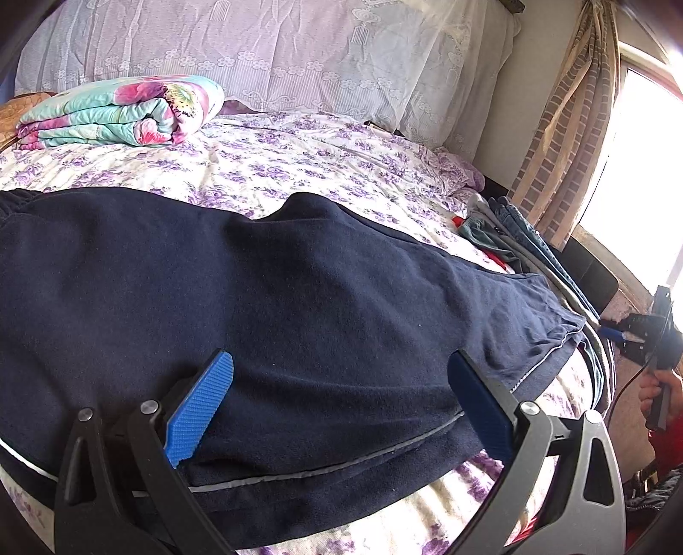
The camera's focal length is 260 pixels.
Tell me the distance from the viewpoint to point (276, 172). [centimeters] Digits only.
39.2
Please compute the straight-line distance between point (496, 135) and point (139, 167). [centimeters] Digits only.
125.1
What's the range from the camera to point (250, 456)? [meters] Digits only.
0.079
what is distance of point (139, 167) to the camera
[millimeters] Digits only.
222
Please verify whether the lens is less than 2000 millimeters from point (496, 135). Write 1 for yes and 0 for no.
1
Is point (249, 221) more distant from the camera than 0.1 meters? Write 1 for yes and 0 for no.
1
